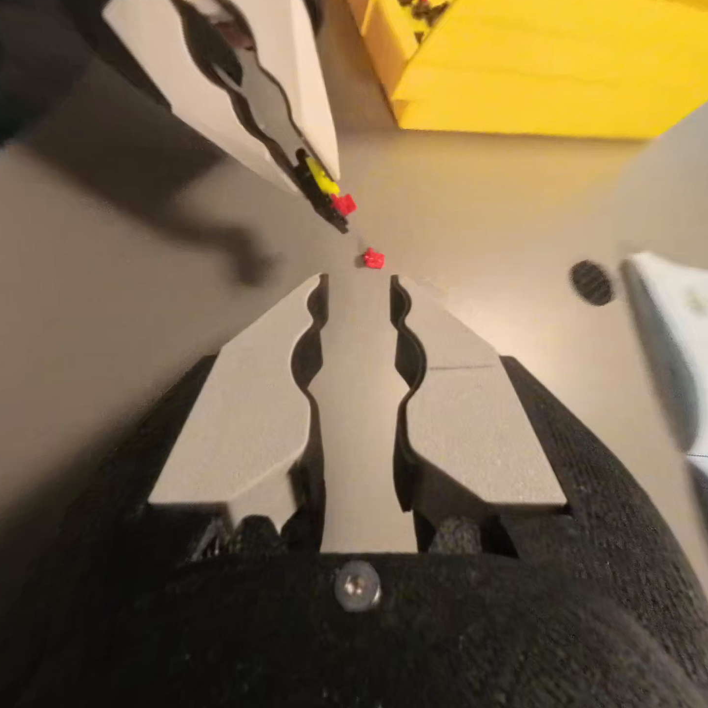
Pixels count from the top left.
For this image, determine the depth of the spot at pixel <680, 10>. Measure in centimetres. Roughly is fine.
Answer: 20
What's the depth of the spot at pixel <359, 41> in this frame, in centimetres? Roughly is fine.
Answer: 27
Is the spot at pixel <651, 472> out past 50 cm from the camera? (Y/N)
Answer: N
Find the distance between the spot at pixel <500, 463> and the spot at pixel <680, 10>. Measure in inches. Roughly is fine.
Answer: 12
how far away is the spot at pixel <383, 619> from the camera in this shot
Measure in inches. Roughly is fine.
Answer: 2
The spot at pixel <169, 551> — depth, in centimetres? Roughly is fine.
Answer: 6
